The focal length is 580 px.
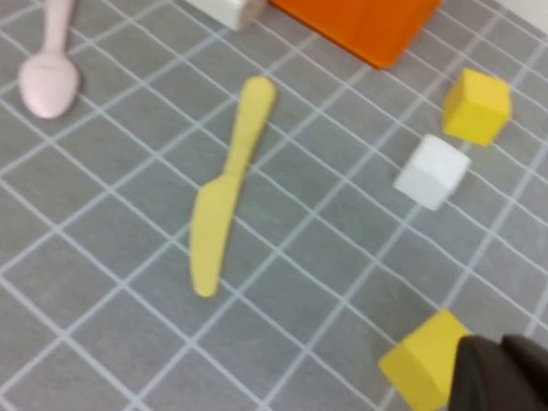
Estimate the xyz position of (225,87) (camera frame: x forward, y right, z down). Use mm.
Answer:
(406, -34, -83)

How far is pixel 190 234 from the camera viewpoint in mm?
330

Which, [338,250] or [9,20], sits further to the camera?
[9,20]

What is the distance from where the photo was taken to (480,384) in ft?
0.318

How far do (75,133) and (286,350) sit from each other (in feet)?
0.594

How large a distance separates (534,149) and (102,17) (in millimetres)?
335

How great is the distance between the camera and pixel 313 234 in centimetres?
35.1

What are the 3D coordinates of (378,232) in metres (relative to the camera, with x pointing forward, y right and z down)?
(0.365, 0.066, 0.017)

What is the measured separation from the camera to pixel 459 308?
34.7 cm

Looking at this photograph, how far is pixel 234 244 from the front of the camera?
1.094 ft

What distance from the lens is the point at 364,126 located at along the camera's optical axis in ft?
1.374

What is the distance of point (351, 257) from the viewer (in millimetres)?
348

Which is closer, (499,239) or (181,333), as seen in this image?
(181,333)

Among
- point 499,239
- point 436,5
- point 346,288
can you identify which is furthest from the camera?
point 436,5

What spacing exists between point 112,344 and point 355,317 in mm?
133

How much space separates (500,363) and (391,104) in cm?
35.8

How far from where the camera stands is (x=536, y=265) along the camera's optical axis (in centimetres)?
38.1

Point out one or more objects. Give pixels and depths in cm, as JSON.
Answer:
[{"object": "table", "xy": [89, 364], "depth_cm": 27.6}, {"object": "yellow knife", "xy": [224, 183], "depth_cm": 35.3}, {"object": "pink spoon", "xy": [51, 73], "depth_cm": 36.6}, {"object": "yellow cube", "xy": [426, 362], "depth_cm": 28.1}]
